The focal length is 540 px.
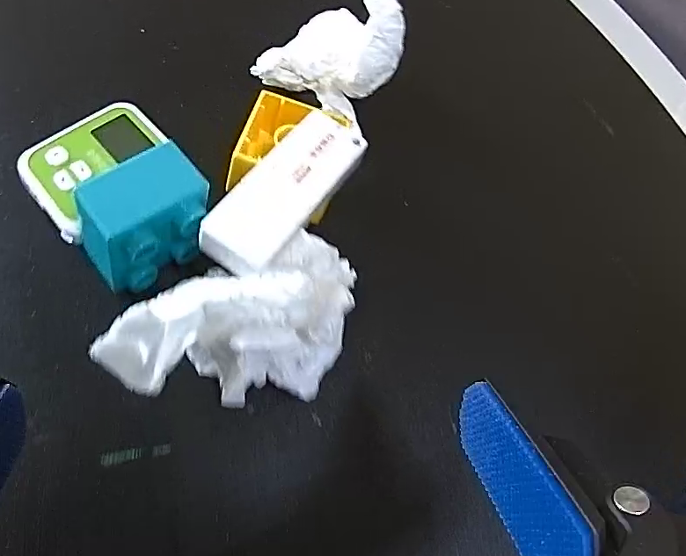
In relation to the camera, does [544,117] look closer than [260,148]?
No

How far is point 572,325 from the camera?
7.62 inches

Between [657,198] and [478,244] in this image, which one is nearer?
[478,244]

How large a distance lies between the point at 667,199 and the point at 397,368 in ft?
0.66

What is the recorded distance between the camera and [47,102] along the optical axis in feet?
0.55

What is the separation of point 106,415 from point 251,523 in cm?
4.8

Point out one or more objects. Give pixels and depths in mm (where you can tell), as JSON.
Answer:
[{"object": "green timer", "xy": [90, 154], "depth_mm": 155}, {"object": "teal block", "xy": [140, 214], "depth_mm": 125}, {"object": "yellow block", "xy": [269, 135]}]

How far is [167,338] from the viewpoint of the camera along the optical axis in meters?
0.12

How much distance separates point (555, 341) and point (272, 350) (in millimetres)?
111

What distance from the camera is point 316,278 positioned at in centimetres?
14.0

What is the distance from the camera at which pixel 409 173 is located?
202 millimetres

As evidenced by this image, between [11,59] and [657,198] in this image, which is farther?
[657,198]

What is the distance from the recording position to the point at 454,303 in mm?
181

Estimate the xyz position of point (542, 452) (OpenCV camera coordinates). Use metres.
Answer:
(0.037, 0.032, 0.091)

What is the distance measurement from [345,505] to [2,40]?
0.710 ft

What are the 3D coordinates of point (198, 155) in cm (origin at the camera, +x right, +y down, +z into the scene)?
(-4.9, -4.2, 17.7)

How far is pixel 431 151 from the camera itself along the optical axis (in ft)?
0.69

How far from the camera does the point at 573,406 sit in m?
0.18
